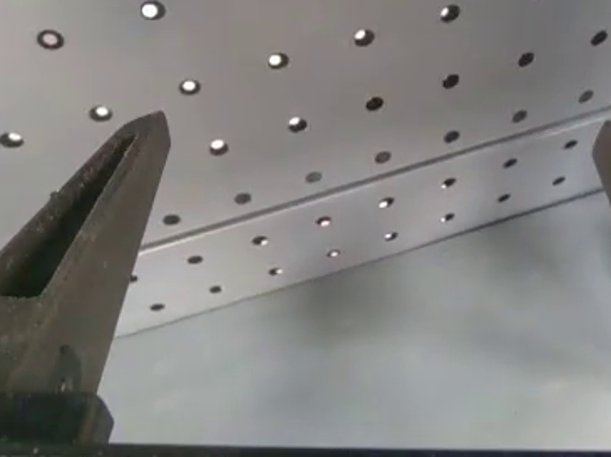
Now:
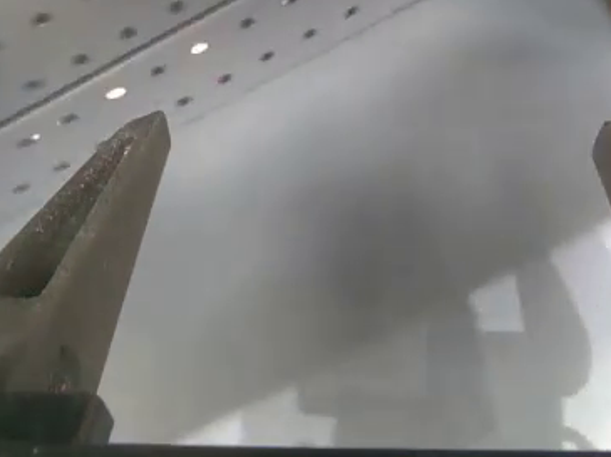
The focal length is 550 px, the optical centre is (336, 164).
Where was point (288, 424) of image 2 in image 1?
out of view
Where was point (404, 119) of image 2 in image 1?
[437, 405]
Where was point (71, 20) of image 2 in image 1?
[23, 225]
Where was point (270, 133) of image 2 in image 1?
[260, 375]
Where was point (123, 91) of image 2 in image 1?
hidden
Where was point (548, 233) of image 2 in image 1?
out of view
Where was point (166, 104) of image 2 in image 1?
[134, 309]
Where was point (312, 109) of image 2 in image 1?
[319, 354]
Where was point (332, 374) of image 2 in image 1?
out of view
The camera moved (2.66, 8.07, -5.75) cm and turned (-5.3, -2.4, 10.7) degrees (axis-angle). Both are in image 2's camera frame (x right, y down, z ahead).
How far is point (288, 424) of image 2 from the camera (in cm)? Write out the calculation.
Same point in image 1: out of view, so can't triangulate
Depth ~ 20.3 cm
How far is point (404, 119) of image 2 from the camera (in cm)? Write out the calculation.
Same point in image 1: (437, 405)
Lens distortion: small
With the camera's turn undone = (437, 405) rotated by (5.3, 2.4, -10.7) degrees = (495, 325)
Shift in y = 325 - 119 = 206 px
Pixels from centre = 325 - 164 = 161 px
Depth = (focal length * move down - pixels from centre * move ahead) / shift = (550 * 8.07 - 161 * (-5.75)) / 206 = (4438.5 - (-925.75)) / 206 = 5364.25 / 206 = 26.0 cm
